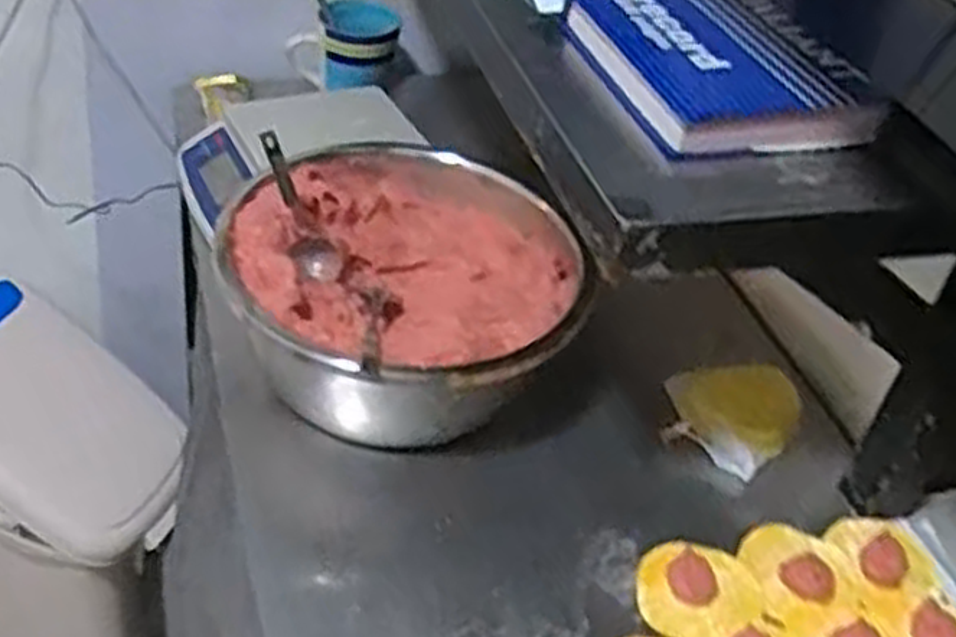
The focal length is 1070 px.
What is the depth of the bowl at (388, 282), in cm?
86.4
